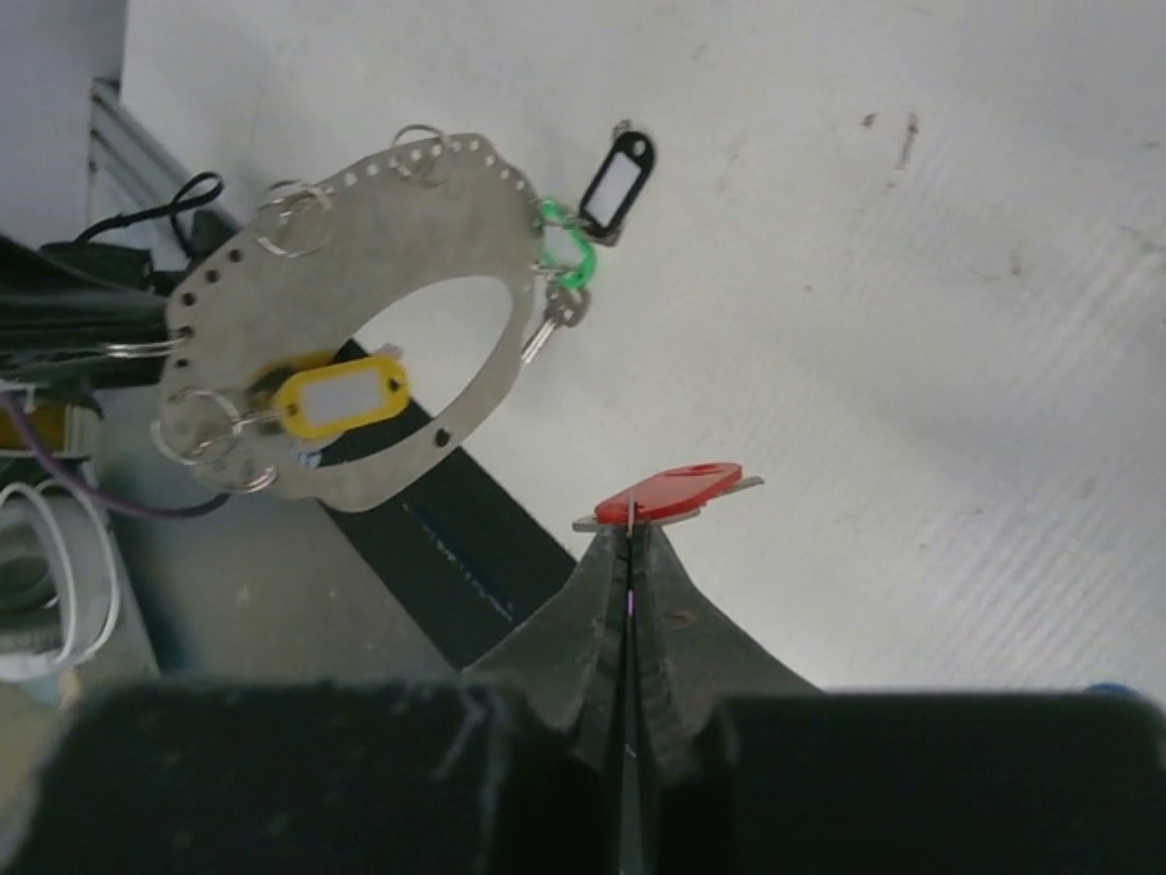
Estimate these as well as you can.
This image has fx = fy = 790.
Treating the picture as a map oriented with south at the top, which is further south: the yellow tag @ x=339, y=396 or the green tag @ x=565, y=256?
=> the green tag
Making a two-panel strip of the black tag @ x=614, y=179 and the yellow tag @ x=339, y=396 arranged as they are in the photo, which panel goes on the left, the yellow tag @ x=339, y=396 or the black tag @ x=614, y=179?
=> the yellow tag
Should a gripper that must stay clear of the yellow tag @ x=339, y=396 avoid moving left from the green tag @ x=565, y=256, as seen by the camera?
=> yes
